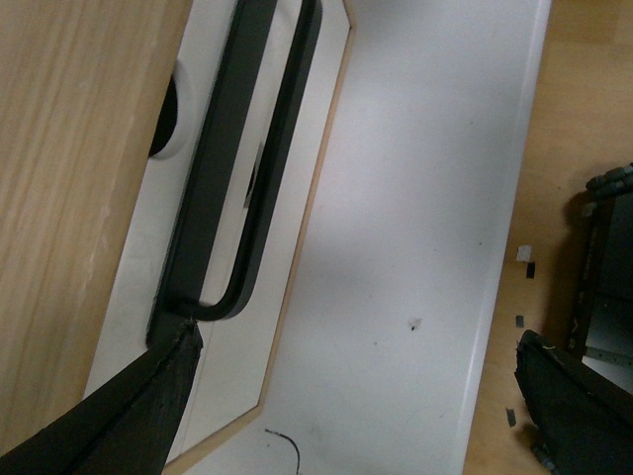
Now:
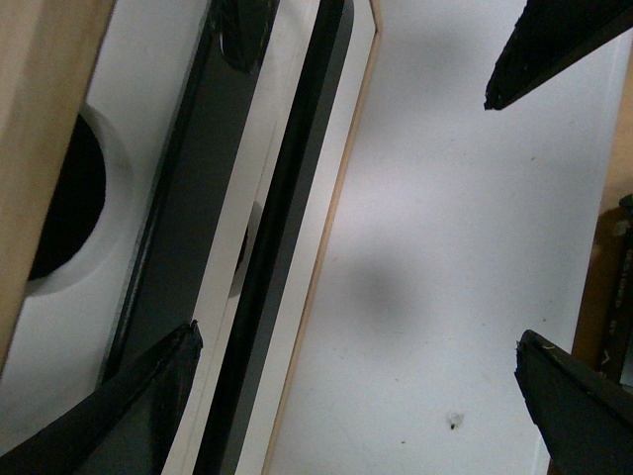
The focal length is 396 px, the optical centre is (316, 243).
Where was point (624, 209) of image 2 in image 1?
[591, 191]
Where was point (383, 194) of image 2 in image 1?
[358, 154]
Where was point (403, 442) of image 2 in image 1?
[375, 343]
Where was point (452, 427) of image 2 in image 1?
[412, 328]
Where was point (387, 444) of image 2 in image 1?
[363, 346]
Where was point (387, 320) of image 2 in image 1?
[362, 250]
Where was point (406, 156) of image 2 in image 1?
[375, 124]
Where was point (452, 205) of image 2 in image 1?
[411, 160]
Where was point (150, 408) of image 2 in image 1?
on the gripper
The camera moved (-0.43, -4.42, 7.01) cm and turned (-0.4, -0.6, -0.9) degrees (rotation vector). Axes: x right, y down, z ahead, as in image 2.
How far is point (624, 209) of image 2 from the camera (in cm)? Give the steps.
In image 1: (591, 191)
Lens distortion: small
Without the rotation = (591, 191) rotated by (0.4, 0.6, 0.9) degrees = (598, 192)
Disparity in x = 598 − 624 = -26 px
Pixels from centre = 598 − 316 = 282 px
Depth = (focal length × move right − pixels from centre × move ahead) ÷ disparity = (396 × (-0.43) − 282 × 7.01) ÷ (-26) = (-170.28 − 1976.82) ÷ (-26) = -2147.1 ÷ (-26) = 82.6 cm
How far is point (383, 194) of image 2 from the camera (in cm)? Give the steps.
In image 1: (358, 154)
Lens distortion: small
Without the rotation = (358, 154) rotated by (0.4, 0.6, 0.9) degrees = (364, 152)
Disparity in y = 152 − 194 = -42 px
Pixels from centre = 152 − 243 = -91 px
Depth = (focal length × move down − pixels from centre × move ahead) ÷ disparity = (396 × (-4.42) − (-91) × 7.01) ÷ (-42) = (-1750.32 − (-637.91)) ÷ (-42) = -1112.41 ÷ (-42) = 26.5 cm
